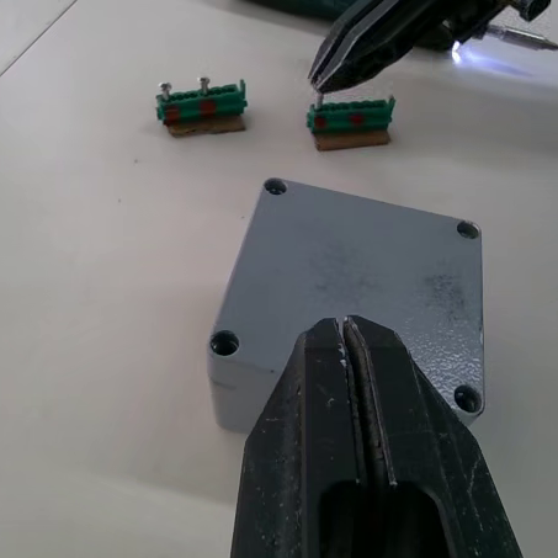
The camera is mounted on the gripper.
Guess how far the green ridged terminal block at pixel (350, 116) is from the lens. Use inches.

10 in.

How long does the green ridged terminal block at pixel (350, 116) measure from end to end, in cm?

4 cm.

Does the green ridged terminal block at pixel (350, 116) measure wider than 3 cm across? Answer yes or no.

No.

